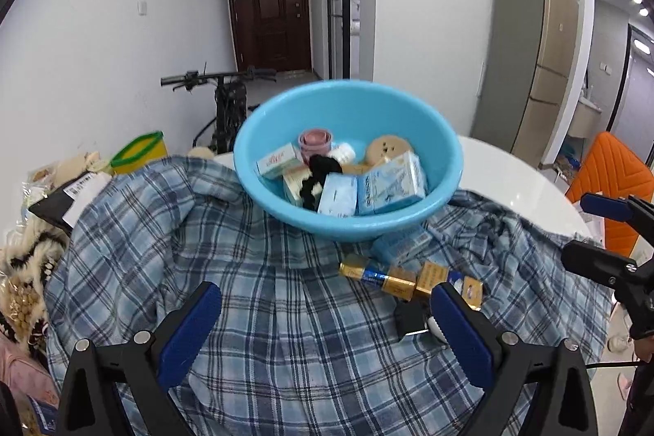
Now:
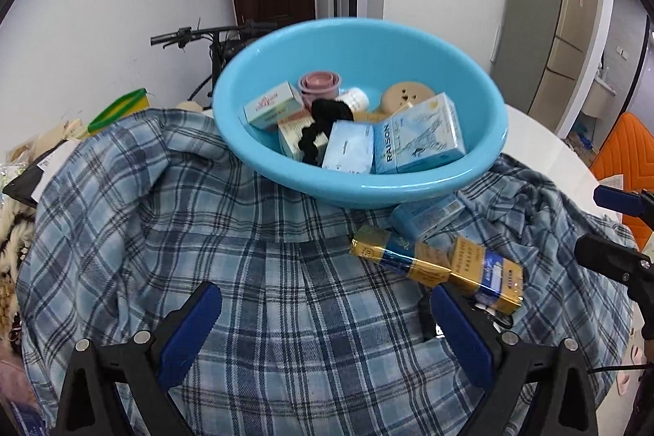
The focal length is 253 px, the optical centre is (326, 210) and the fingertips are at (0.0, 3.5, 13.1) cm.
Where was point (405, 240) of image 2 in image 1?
[382, 264]
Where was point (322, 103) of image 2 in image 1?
[318, 159]
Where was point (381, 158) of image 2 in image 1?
[362, 202]
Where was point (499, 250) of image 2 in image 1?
[463, 270]
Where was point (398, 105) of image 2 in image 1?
[379, 156]
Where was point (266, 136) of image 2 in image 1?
[274, 185]
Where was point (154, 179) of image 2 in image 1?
[184, 216]
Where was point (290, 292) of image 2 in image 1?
[294, 304]
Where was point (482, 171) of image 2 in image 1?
[437, 208]
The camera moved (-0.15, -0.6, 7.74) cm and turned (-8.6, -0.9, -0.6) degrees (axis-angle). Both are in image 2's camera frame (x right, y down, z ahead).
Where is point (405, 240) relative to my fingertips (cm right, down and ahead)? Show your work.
In image 1: (382, 264)
Lens distortion: too large to triangulate
Estimated depth ≈ 22.2 cm
Right of the camera ≈ 7.3 cm
Down from the camera ≈ 2.7 cm
Offset = (right, down, depth) - fingertips = (7.3, 2.7, 22.2) - (0.0, 3.5, 13.1) = (7.3, -0.8, 9.1) cm
Would the fingertips close on that exact spot? no
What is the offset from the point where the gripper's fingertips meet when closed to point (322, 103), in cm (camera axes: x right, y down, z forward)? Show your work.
In image 1: (318, 159)
Lens distortion: too large to triangulate
Estimated depth ≈ 26.9 cm
Right of the camera ≈ -0.4 cm
Down from the camera ≈ -12.1 cm
Offset = (right, down, depth) - fingertips = (-0.4, -12.1, 26.9) - (0.0, 3.5, 13.1) = (-0.4, -15.6, 13.8) cm
Would the fingertips close on that exact spot? no
